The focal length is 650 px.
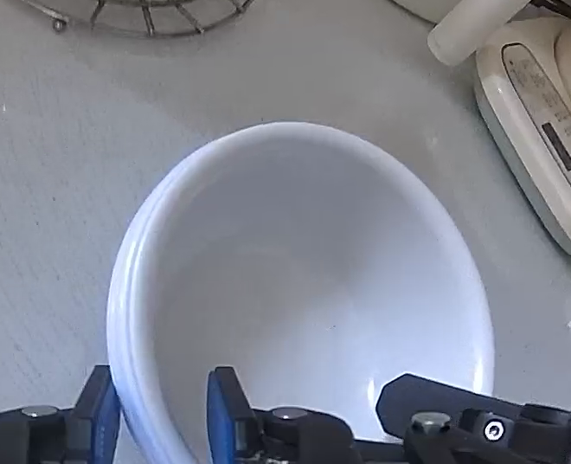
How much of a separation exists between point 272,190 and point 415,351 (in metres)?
0.073

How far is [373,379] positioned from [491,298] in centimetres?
14.2

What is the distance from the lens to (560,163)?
0.360 m

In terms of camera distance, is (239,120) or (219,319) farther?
(239,120)

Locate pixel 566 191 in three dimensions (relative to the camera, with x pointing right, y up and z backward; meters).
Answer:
(0.164, 0.023, -0.351)

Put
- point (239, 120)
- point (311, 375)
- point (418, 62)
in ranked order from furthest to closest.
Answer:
point (418, 62), point (239, 120), point (311, 375)

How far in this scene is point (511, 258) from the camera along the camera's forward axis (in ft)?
1.169

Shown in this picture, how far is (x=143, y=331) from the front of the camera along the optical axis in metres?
0.143

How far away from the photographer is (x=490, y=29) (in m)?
0.345

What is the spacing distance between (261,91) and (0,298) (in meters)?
0.163

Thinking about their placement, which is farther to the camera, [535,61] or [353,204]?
[535,61]

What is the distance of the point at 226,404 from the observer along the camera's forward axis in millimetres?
127

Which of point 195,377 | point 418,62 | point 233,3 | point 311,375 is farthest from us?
point 418,62

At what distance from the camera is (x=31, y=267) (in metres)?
0.216

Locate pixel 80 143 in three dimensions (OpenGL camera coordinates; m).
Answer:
(-0.081, 0.036, -0.247)

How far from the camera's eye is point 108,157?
0.825 feet

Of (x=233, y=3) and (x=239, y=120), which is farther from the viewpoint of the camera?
(x=233, y=3)

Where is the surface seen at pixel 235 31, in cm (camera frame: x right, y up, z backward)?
(-2.3, 10.2, -32.0)

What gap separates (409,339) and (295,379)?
41 millimetres

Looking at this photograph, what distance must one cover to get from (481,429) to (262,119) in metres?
0.184

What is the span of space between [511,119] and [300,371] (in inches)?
8.76

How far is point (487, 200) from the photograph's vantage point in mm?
365

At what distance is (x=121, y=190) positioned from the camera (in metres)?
0.248
